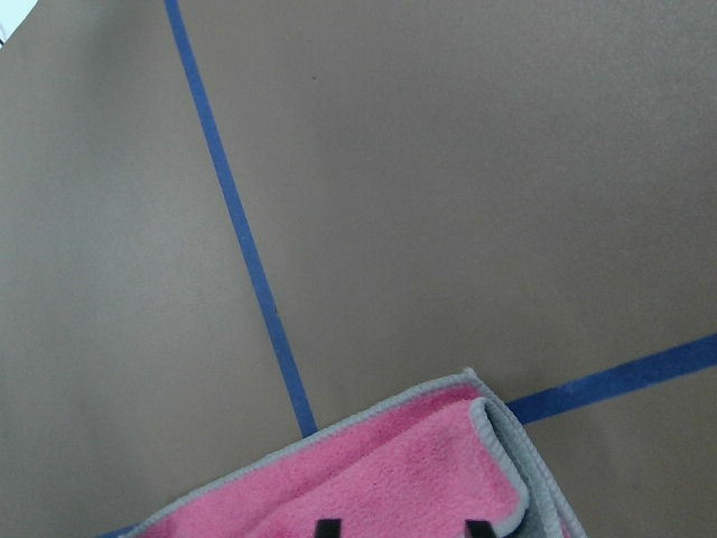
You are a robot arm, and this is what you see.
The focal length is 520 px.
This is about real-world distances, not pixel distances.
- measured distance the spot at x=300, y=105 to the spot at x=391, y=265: 10.1 centimeters.
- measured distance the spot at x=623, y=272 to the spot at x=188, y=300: 23.0 centimeters.
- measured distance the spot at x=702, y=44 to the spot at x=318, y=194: 17.0 centimeters.
